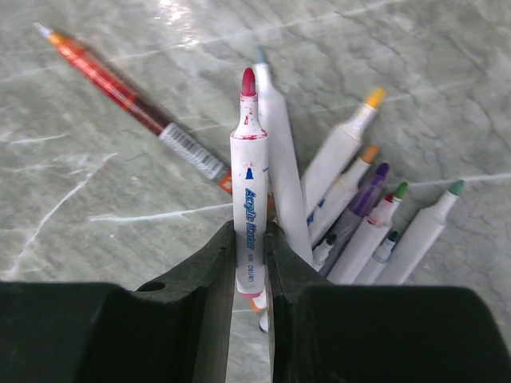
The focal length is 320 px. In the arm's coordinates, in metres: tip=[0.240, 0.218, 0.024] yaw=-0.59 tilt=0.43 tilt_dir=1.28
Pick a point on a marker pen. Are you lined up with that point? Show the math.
Marker pen: pixel (343, 143)
Spot straight below the gripper: (250, 228)
Offset right in the picture ≈ 0.039 m
Offset up in the picture ≈ 0.042 m
Picture right, in the arm's axes = (cos(yaw), sin(yaw)) = (cos(-0.59), sin(-0.59)) = (0.831, -0.556)
Picture up, in the arm's axes = (-sin(yaw), cos(yaw)) = (0.556, 0.831)
Move = offset right × picture right + offset up × picture up = 0.039 × (0.831, -0.556) + 0.042 × (0.556, 0.831) = (0.056, 0.013) m
New position = tip + move = (0.240, 0.218) + (0.056, 0.013) = (0.296, 0.231) m
Distance to move = √(0.056² + 0.013²) = 0.057 m
Lined up (within 0.02 m)? 0.057 ≥ 0.02, so no
